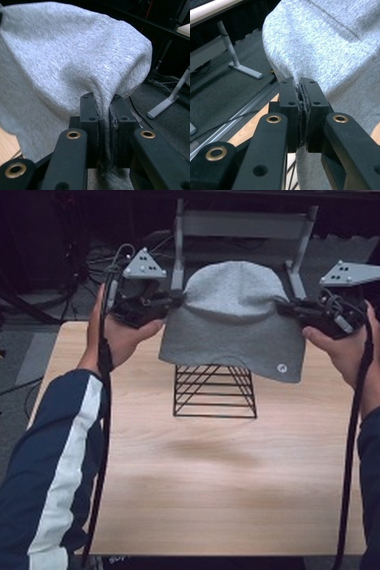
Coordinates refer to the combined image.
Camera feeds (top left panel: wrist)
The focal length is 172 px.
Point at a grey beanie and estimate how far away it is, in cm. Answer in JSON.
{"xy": [57, 64], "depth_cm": 16.7}
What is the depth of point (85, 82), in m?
0.122
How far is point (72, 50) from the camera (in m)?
0.168
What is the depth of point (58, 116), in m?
0.162
